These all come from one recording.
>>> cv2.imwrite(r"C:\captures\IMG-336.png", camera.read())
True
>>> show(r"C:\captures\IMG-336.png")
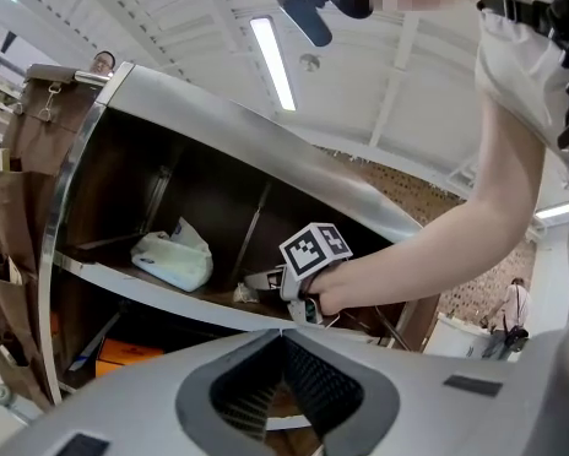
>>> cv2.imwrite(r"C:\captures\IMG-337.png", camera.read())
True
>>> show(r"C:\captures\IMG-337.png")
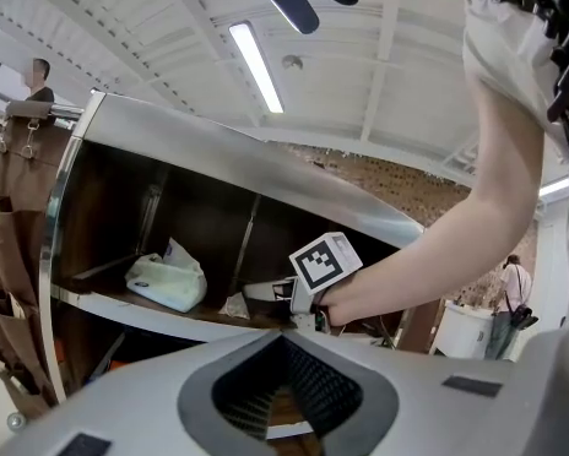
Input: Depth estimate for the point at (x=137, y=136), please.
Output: Roughly 0.191 m.
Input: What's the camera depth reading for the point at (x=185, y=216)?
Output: It's 0.586 m away.
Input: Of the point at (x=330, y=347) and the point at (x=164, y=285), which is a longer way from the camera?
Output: The point at (x=164, y=285).
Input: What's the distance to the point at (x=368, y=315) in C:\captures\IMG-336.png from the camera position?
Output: Estimated at 0.500 m.
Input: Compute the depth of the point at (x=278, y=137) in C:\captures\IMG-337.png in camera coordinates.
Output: It's about 2.558 m away.
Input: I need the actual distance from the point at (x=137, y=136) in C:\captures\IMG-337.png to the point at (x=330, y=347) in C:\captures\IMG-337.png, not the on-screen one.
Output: Roughly 0.304 m.
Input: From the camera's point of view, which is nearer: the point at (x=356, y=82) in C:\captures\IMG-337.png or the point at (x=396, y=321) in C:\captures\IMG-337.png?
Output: the point at (x=396, y=321) in C:\captures\IMG-337.png
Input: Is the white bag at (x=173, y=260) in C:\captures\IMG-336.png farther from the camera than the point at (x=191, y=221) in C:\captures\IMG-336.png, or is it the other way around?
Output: It's the point at (x=191, y=221) in C:\captures\IMG-336.png.
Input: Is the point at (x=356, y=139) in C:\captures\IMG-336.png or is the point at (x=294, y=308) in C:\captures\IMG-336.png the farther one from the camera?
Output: The point at (x=356, y=139) in C:\captures\IMG-336.png is further.
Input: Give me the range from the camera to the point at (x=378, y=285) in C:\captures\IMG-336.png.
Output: Maybe 0.222 m.
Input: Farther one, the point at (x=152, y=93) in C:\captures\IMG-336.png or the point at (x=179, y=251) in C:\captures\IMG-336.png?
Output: The point at (x=179, y=251) in C:\captures\IMG-336.png.
